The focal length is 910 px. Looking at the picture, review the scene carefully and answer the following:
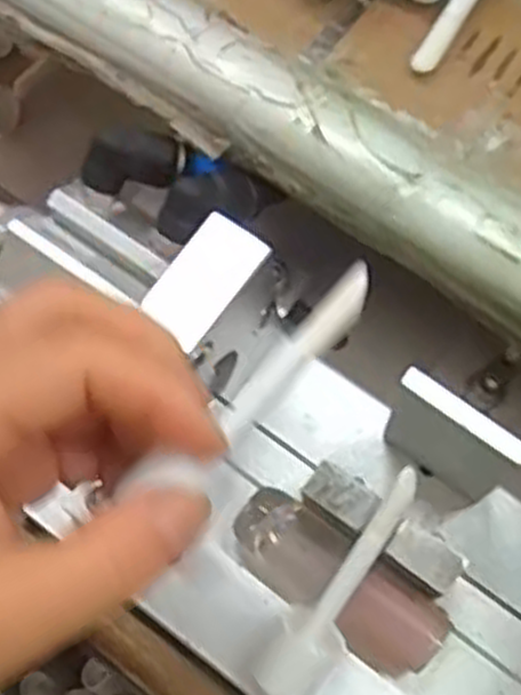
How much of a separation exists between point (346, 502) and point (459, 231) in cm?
8.0

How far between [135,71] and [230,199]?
0.152ft

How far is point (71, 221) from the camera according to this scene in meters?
0.264

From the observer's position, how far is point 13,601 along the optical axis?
17.8cm

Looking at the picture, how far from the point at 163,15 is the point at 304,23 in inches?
1.78

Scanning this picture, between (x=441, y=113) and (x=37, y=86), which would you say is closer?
(x=441, y=113)

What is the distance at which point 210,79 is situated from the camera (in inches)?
10.14

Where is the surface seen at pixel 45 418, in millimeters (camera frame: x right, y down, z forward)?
(-45, 15, 188)

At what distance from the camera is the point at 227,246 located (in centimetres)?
24.4

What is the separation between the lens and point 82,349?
0.620 ft

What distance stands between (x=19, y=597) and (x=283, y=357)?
0.078m

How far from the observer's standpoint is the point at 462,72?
0.899ft

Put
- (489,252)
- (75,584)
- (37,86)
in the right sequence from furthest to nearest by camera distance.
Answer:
(37,86) → (489,252) → (75,584)

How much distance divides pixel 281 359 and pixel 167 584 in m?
0.109

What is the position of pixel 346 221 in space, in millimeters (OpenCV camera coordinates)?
(24, -34, 253)

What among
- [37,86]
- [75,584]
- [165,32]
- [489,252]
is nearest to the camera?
[75,584]

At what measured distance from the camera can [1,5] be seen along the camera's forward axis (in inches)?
11.05

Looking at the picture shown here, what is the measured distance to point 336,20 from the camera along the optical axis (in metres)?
0.285

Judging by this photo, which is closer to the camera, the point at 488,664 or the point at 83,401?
the point at 83,401

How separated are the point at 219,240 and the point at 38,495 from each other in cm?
8.2

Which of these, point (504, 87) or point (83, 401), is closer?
point (83, 401)

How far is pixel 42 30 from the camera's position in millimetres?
279

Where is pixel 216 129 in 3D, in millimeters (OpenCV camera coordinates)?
(-13, -61, 263)
